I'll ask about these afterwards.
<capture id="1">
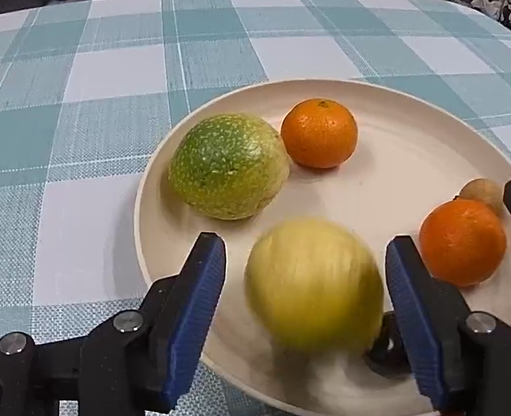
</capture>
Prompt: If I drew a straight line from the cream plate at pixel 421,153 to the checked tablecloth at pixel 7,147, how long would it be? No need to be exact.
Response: 29 centimeters.

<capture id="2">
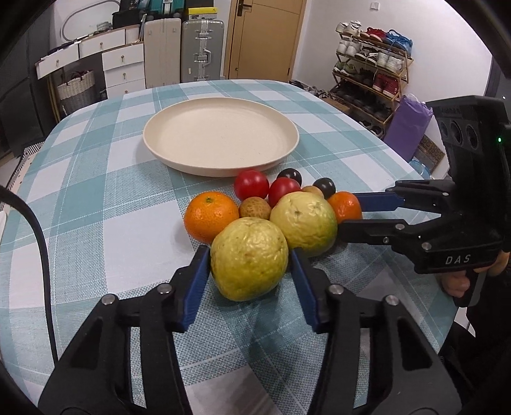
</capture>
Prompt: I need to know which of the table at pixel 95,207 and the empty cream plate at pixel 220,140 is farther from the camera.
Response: The empty cream plate.

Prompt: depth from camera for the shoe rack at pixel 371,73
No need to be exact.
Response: 132 centimeters.

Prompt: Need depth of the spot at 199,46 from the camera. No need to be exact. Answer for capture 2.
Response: 118 centimeters.

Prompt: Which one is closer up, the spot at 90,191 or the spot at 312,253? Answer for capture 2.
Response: The spot at 312,253.

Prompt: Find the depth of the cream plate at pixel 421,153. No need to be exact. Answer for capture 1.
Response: 26 centimeters.

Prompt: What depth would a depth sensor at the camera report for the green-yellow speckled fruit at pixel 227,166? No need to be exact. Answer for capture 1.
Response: 18 centimeters.

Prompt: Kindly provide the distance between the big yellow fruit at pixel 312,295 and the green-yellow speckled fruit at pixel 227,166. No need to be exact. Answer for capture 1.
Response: 8 centimeters.

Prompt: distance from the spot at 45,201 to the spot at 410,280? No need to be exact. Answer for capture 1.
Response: 21 centimeters.

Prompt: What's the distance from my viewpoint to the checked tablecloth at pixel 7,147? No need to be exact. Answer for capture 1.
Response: 25 centimeters.

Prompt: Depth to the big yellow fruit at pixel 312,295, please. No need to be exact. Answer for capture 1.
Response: 13 centimeters.

